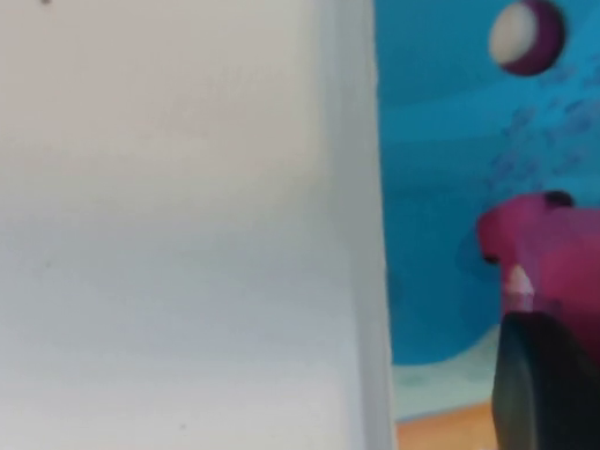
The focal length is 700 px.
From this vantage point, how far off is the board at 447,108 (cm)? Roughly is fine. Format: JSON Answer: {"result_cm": 12}
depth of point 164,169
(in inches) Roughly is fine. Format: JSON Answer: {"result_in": 5}
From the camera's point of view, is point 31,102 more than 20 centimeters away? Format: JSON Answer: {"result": false}
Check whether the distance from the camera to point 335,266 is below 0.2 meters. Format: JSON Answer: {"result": true}
